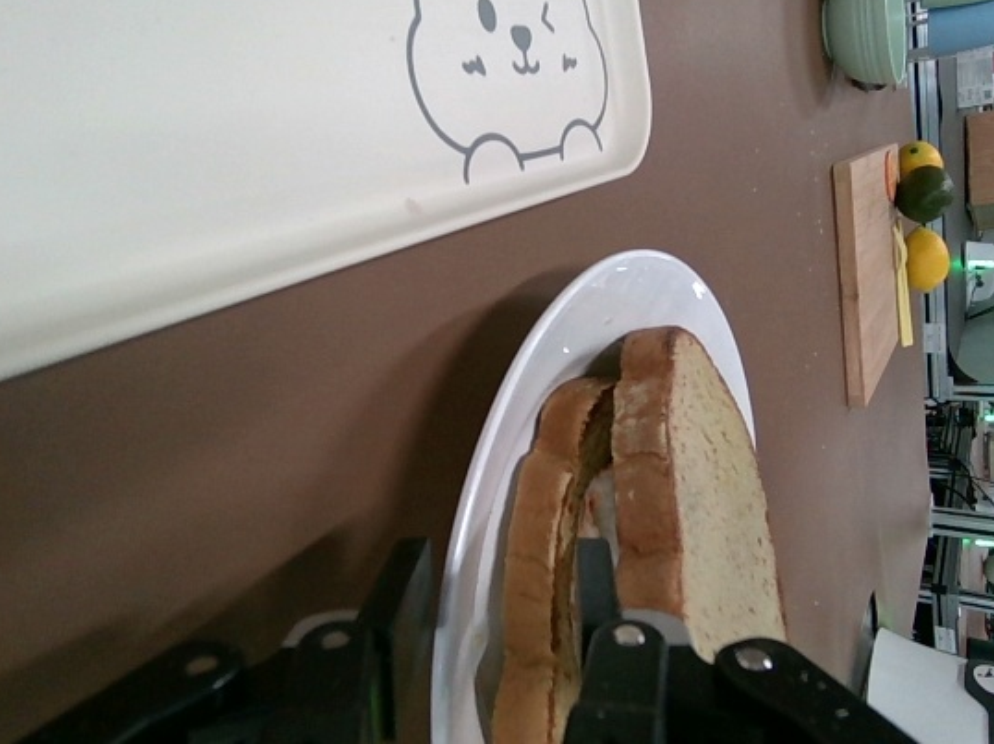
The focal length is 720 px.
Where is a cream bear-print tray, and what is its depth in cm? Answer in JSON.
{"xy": [252, 78], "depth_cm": 15.3}
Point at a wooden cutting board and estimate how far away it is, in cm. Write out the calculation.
Pixel: (863, 207)
Opposite edges: (865, 154), (868, 403)
Apparent size = sqrt((868 - 865)**2 + (403 - 154)**2) = 249 px
Actual size ~ 25.0 cm
Depth = focal length * actual size / apparent size = 720 * 25.0 / 249 = 72.3 cm
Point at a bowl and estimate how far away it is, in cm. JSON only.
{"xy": [863, 13], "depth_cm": 60.8}
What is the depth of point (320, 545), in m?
0.166
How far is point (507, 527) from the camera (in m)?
0.205
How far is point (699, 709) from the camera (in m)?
0.105
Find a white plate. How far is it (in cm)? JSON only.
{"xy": [638, 290], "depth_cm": 24.6}
